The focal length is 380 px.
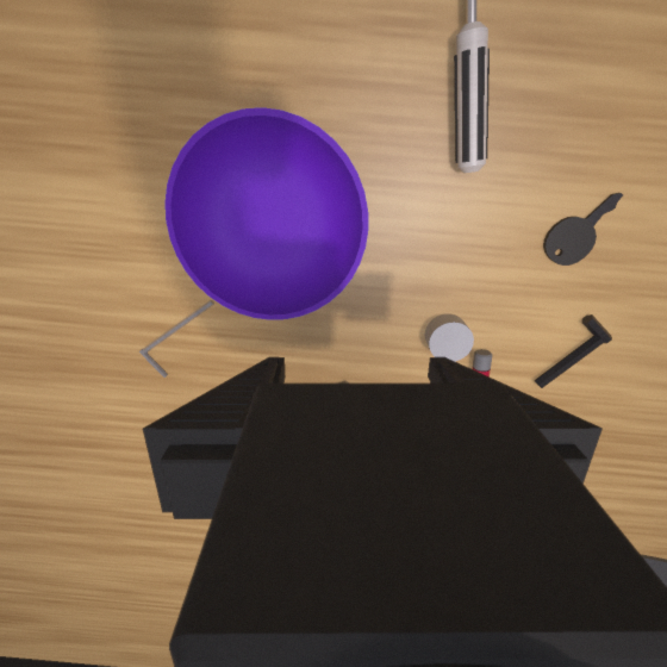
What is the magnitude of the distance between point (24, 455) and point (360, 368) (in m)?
0.262

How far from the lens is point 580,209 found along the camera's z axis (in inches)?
7.87

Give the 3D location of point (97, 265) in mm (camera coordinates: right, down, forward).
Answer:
(-139, -40, 222)

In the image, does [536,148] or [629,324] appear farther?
[629,324]

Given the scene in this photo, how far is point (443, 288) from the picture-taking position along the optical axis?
220mm

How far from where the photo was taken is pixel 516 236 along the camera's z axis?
0.207m

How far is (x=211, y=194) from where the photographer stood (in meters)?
0.198

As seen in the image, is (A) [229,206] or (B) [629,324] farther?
(B) [629,324]

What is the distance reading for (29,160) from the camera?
0.658ft

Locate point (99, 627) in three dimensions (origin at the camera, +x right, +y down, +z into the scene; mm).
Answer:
(-229, 287, 369)

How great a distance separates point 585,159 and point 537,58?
0.175 feet

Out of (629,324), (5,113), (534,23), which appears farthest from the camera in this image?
(629,324)

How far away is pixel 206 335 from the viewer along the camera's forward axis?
0.780 feet

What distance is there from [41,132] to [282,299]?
150mm

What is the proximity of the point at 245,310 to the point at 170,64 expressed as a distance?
0.123 meters

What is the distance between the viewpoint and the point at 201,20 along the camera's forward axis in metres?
0.174

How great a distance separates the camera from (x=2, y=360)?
251 mm
